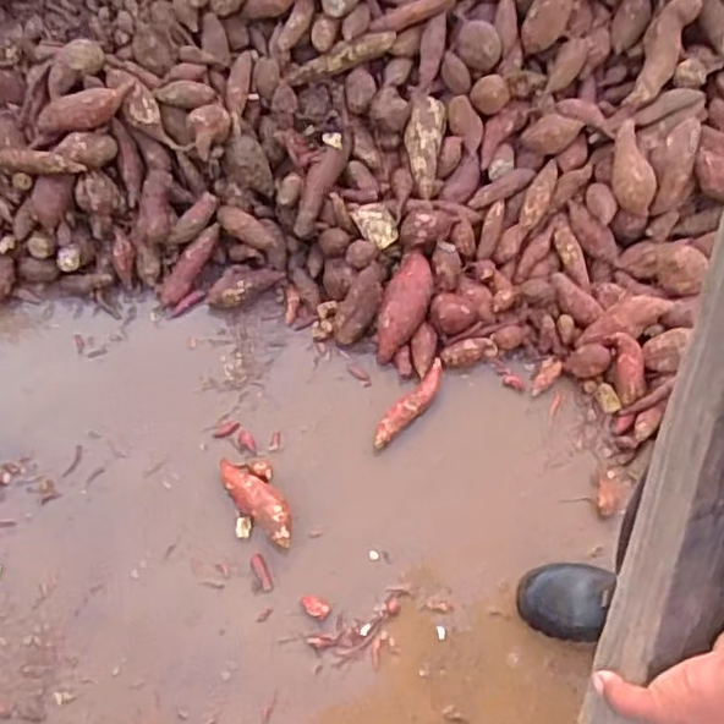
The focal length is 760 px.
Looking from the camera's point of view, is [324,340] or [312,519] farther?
[324,340]

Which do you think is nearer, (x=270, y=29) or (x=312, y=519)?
(x=312, y=519)

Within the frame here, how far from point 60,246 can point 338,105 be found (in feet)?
1.998

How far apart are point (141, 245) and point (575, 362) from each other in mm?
858

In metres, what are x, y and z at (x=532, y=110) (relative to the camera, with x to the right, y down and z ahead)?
(0.348, -0.513, 1.542)

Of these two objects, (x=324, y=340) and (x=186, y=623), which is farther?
(x=324, y=340)

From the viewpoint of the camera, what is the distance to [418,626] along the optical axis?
1.213 metres

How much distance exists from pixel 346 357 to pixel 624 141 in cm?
65.5

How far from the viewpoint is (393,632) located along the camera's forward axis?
1.203m

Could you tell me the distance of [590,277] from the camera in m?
1.519

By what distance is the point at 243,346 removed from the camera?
57.08 inches

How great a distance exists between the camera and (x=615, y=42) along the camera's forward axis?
1502mm

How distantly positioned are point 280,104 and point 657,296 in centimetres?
82.1

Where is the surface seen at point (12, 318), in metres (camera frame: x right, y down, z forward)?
(-0.670, -0.083, 1.448)

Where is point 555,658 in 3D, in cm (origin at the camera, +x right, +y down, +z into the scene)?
(30.9, 47.3, 120.4)

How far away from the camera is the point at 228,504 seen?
4.221 feet

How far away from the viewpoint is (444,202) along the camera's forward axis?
1516 mm

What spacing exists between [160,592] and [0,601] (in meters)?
0.247

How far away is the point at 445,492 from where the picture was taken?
1.336 meters

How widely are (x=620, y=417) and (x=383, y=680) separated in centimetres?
64.3

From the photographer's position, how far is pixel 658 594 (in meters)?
0.545
